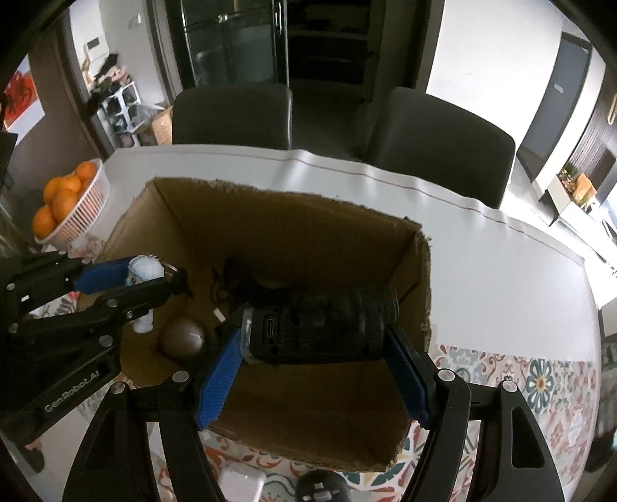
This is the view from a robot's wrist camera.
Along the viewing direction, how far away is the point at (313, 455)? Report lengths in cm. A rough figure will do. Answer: 8 centimetres.
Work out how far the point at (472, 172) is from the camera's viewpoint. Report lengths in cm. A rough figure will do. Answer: 46 centimetres.
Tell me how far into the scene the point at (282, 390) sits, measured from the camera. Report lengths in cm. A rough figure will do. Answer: 22 centimetres.
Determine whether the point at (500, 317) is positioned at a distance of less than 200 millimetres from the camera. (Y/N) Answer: N.
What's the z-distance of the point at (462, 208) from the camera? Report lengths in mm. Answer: 367 millimetres.
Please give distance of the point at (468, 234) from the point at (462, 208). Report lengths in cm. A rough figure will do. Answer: 6 centimetres.
